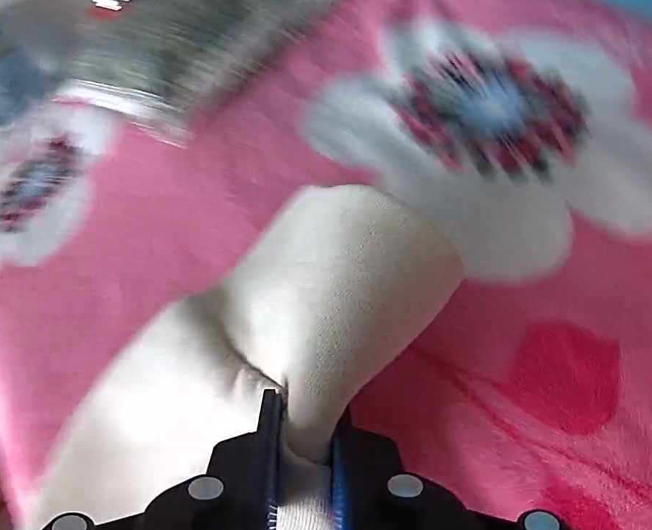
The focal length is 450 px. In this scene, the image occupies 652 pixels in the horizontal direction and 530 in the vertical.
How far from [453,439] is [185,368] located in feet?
0.34

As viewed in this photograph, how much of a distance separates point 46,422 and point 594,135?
35.1 cm

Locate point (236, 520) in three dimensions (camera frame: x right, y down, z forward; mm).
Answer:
(-16, 46, 70)

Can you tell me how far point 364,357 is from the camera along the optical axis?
0.12 m

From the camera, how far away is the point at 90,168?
0.35 metres

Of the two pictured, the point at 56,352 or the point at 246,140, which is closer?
the point at 56,352

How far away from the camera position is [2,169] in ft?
1.42

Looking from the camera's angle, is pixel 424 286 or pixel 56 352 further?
pixel 56 352

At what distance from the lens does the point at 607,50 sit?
24.0cm

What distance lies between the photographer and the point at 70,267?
0.28 meters

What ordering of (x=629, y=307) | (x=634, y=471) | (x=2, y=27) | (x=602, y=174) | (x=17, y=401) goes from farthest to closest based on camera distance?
1. (x=2, y=27)
2. (x=17, y=401)
3. (x=602, y=174)
4. (x=629, y=307)
5. (x=634, y=471)

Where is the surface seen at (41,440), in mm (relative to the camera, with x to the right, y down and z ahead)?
(-165, 100, 209)

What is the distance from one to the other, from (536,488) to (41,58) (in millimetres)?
1741

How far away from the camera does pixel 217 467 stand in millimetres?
85

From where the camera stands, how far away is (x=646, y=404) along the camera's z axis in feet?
0.43

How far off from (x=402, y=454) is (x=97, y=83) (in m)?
0.41

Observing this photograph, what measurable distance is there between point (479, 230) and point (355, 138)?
103 millimetres

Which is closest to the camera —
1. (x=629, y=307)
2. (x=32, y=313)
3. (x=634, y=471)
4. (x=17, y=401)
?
(x=634, y=471)

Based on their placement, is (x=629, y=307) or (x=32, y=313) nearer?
(x=629, y=307)

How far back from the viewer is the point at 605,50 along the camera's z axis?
0.787ft

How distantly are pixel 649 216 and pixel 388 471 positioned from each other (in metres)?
0.18

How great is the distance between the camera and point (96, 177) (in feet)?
1.10

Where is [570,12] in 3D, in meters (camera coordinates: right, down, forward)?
(0.193, -0.201, 0.274)
